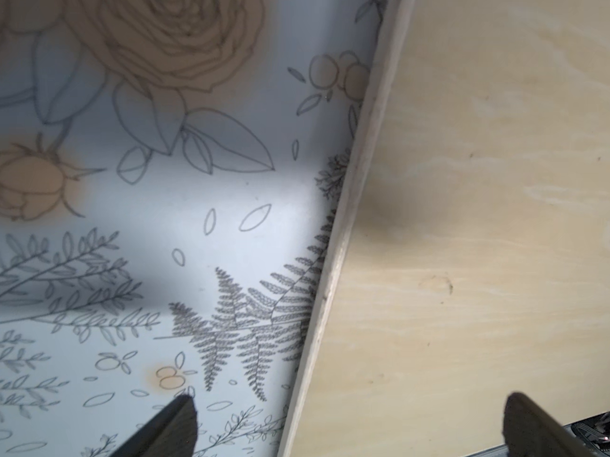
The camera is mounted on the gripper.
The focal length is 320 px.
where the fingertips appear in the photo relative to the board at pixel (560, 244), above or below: below
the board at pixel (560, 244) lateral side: right
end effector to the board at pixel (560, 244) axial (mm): 66
